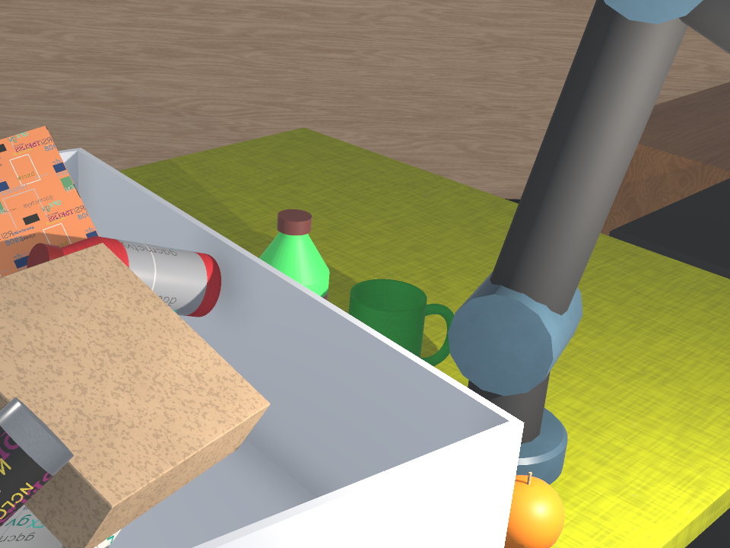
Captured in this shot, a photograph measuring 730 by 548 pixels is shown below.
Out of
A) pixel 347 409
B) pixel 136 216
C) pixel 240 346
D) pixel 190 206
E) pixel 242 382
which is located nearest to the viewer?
pixel 242 382

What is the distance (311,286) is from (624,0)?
0.376m

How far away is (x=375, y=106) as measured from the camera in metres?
3.751

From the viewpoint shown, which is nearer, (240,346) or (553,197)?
(553,197)

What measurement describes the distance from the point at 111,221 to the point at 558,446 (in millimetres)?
469

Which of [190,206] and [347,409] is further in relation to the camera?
[190,206]

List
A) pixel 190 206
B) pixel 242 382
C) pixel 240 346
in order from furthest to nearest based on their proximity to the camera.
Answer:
pixel 190 206, pixel 240 346, pixel 242 382

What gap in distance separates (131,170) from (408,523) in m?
1.009

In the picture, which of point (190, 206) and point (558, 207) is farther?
point (190, 206)

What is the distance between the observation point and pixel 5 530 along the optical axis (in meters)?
0.716

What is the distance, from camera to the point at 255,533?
605 mm

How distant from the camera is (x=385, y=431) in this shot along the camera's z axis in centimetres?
83.2

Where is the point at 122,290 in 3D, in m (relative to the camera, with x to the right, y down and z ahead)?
(-0.165, 0.011, 0.788)

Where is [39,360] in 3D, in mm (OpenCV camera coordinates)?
(-195, 52, 694)

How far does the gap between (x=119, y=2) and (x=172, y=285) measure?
281.7 cm

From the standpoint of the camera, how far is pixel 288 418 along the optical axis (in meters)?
0.930

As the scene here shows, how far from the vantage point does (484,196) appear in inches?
63.43

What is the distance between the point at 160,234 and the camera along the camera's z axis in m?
1.034

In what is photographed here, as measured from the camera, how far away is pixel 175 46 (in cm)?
360.0

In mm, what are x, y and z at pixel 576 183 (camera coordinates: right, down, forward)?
(155, -67, 853)

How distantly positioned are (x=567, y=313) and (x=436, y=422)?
197 millimetres

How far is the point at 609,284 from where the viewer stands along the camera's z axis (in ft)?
4.488

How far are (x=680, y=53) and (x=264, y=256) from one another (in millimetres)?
3071
